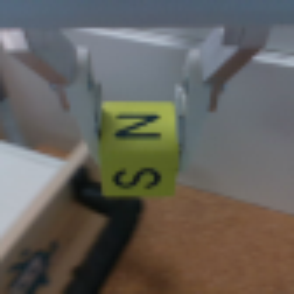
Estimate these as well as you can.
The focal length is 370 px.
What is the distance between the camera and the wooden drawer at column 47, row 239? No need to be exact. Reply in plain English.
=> The camera's distance to the wooden drawer at column 47, row 239 comes out to 37 centimetres.
